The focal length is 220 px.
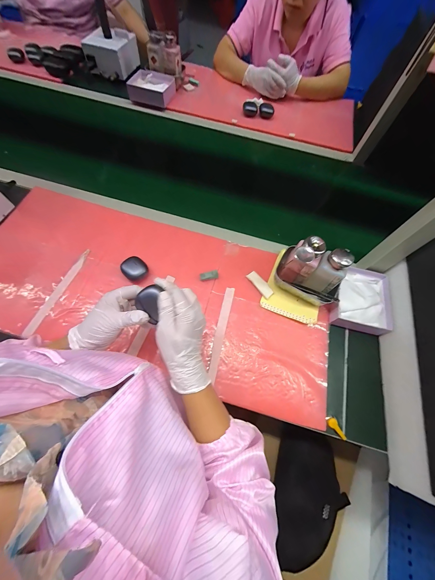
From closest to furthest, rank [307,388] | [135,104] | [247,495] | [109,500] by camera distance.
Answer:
[109,500]
[247,495]
[307,388]
[135,104]

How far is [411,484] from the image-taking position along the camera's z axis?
33.9cm

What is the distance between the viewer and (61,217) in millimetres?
568

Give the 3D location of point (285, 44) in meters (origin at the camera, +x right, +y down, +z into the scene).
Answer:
(0.283, -1.024, 0.918)

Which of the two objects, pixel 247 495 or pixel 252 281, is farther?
pixel 252 281

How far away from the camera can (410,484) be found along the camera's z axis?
1.114ft

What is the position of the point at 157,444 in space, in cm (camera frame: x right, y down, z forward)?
(-6.4, 16.5, 23.6)

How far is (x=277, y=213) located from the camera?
103.4cm

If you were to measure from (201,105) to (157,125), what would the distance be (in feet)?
0.732

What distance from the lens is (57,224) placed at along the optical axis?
22.05 inches

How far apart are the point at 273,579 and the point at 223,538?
0.121 m

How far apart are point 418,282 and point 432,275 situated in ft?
0.095

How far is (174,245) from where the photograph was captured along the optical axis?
1.768 feet

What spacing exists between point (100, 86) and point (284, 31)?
765 mm

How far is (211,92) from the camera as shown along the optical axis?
89.8 cm

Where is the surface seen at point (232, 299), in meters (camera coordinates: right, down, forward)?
(0.034, 0.021, 0.491)

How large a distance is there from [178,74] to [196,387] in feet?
3.653

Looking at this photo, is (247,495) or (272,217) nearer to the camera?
(247,495)

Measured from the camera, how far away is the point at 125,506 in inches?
6.62

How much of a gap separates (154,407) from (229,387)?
17.9 cm

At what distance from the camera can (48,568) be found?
93 mm

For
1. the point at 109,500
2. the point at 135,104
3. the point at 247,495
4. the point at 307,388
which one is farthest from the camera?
the point at 135,104

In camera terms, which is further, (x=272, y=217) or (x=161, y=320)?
(x=272, y=217)
